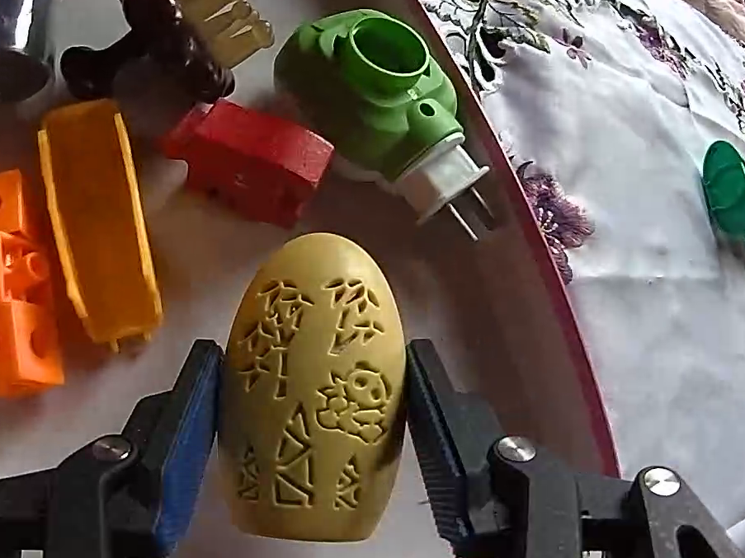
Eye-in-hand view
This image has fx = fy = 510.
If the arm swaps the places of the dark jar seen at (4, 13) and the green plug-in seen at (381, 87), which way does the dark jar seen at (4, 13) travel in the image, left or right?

right

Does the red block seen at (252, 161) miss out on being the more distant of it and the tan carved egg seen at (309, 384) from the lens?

no

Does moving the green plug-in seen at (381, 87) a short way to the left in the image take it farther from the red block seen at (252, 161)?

no

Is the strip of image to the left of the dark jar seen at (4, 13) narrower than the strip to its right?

yes

